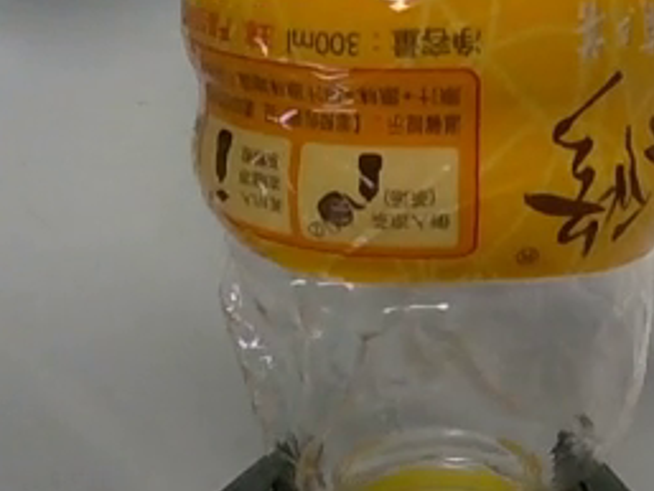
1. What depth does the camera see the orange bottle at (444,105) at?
88 millimetres
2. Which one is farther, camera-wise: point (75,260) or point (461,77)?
Point (75,260)
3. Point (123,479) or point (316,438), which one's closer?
Point (316,438)
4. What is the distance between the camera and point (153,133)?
477 millimetres
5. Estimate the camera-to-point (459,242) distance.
92 millimetres
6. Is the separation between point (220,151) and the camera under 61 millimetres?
Nope
